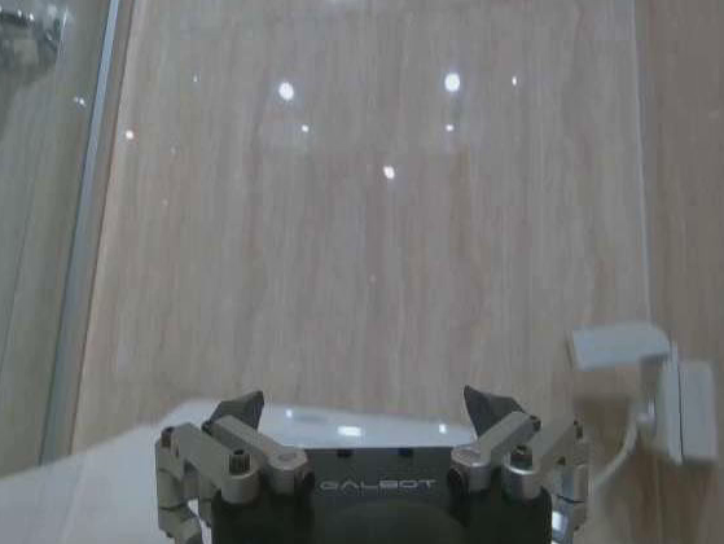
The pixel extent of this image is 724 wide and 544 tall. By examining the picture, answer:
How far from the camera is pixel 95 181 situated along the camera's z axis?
91.6 centimetres

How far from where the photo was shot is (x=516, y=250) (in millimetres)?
764

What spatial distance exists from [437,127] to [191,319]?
0.580 m

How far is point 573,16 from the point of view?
2.773ft

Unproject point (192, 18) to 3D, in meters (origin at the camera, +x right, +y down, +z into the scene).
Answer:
(-0.407, -0.455, 0.989)

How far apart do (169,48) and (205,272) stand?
44.9cm

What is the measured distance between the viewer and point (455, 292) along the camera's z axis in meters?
0.770

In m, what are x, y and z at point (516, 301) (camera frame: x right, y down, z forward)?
(0.271, 0.038, 0.746)

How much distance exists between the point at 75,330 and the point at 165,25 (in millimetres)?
575

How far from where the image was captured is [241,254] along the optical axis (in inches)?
34.01

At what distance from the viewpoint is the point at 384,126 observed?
0.878 m

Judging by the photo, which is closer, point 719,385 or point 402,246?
point 719,385

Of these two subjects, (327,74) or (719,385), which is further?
(327,74)

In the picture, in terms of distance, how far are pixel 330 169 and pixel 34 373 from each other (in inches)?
26.32

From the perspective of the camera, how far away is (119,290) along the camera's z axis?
891 millimetres

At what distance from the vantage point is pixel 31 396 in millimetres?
803

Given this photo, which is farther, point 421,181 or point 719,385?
point 421,181

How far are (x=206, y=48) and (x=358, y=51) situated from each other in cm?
36.6

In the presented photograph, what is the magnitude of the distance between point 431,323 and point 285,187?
0.373 m

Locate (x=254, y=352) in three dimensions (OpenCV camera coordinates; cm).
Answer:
(-20.8, 11.7, 80.5)

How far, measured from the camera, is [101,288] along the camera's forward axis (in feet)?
2.959
